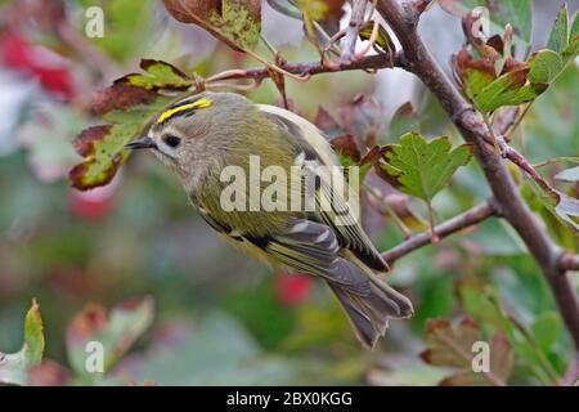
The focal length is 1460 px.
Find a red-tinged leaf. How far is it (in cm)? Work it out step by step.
Pixel: (110, 144)
Edge pixels: (72, 186), (157, 97)
Size in pixels = √((157 − 72)² + (186 − 97)²) = 123 px
Real size ≈ 3.3 cm
Depth = focal length × real size ÷ size in pixels = 1460 × 3.3 ÷ 123 = 39.2 cm
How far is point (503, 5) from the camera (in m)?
0.394
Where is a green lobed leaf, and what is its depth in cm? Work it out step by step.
Pixel: (124, 120)
Edge pixels: (72, 184), (167, 63)
Size in pixels = √((167 − 72)² + (184 − 63)²) = 154 px
Real size ≈ 4.1 cm
Depth = focal length × real size ÷ size in pixels = 1460 × 4.1 ÷ 154 = 38.9 cm
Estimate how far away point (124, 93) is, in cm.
38.6
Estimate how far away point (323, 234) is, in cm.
40.6
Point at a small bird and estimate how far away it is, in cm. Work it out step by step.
Pixel: (263, 228)
Edge pixels: (175, 102), (409, 316)
Size in pixels = √((409 − 175)² + (316 − 102)²) = 317 px
Real size ≈ 9.2 cm
Depth = focal length × real size ÷ size in pixels = 1460 × 9.2 ÷ 317 = 42.4 cm
